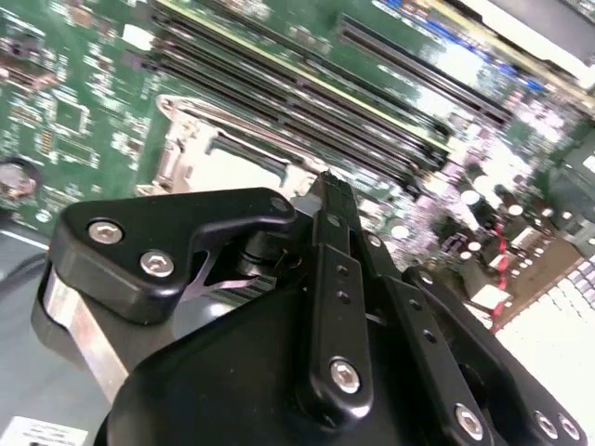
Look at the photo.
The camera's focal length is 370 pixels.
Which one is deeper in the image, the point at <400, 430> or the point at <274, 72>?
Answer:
the point at <274, 72>
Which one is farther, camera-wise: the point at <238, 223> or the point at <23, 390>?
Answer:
the point at <23, 390>
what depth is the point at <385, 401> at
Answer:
about 7.1 centimetres
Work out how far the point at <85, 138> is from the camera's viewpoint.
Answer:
about 19.4 centimetres
